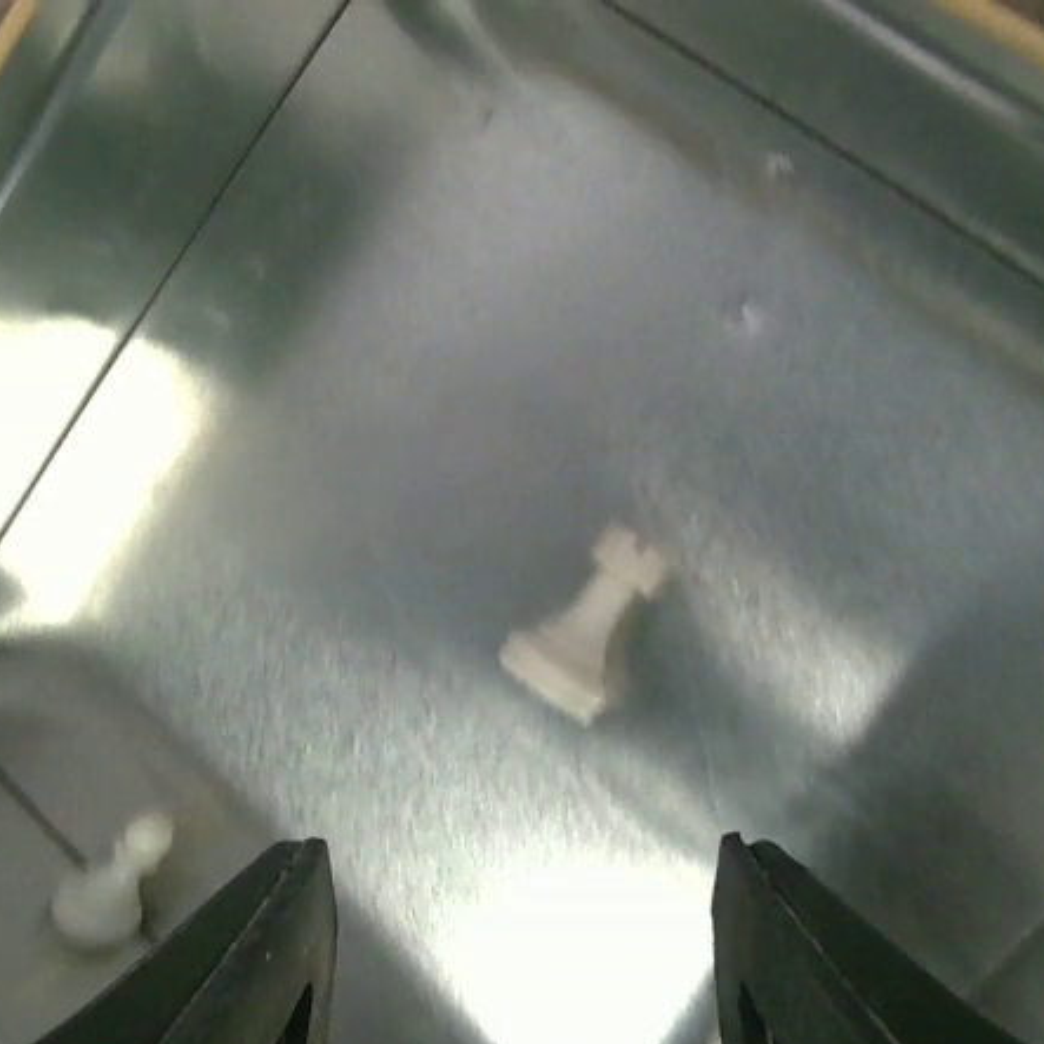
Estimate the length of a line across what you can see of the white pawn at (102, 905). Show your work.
Real span ≈ 2.4 cm
Edge pixels: (64, 938), (171, 846)
Span in pixels = √((171 − 64)² + (938 − 846)²) = 141 px
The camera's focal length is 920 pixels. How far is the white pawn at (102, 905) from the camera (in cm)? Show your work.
Distance = focal length × real span / span in pixels = 920 × 2.4 / 141 = 15.7 cm
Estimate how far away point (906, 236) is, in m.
0.138
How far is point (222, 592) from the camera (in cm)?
17.0
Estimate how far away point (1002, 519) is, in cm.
13.5
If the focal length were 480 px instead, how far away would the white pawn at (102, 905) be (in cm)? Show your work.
Distance = focal length × real span / span in pixels = 480 × 2.4 / 141 = 8.2 cm
